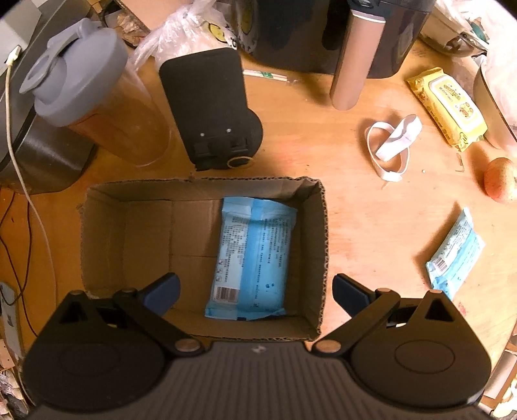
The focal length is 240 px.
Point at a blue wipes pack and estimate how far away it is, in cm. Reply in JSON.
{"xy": [252, 258], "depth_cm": 22.8}
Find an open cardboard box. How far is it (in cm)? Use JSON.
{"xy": [103, 232], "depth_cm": 22.3}
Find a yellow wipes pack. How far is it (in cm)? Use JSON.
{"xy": [448, 106], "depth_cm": 23.7}
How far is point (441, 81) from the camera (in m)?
0.24
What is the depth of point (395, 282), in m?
0.25
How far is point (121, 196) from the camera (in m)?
0.24
